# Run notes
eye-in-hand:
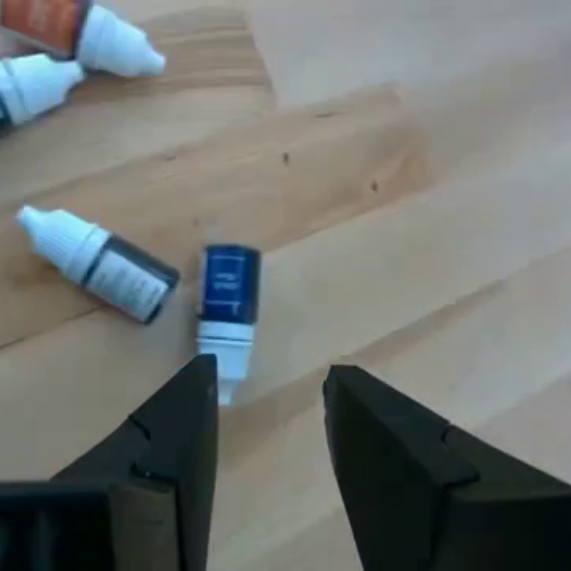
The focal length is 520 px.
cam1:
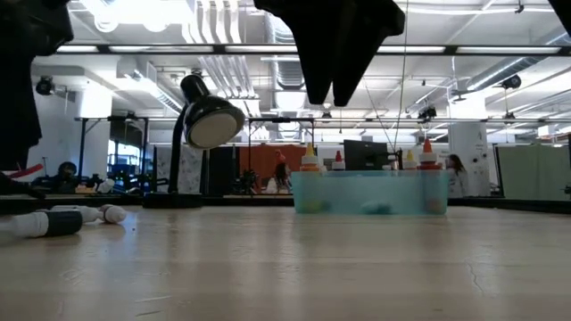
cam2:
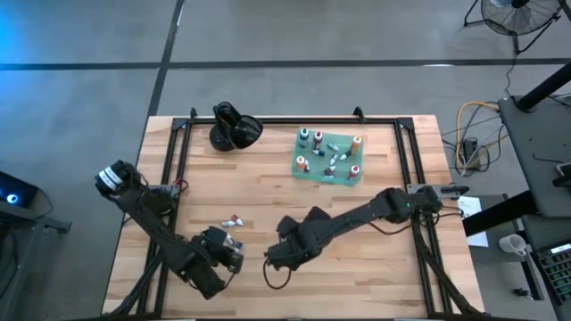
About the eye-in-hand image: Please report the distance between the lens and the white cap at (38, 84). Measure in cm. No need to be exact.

15cm

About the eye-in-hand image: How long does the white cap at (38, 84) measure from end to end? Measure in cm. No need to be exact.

2cm

